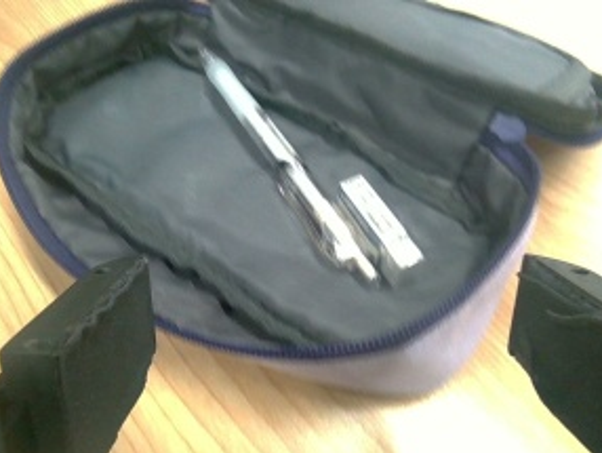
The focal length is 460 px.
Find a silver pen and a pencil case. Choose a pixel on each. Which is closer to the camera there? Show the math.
Silver pen: pixel (333, 241), depth ≈ 18.0 cm
Pencil case: pixel (403, 89), depth ≈ 20.0 cm
Comparison: 18.0 < 20.0
Closer to the camera: silver pen
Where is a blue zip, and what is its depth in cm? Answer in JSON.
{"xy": [508, 148], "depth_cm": 18.1}
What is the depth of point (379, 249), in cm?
16.8
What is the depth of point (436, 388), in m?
0.161
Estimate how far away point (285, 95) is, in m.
0.230
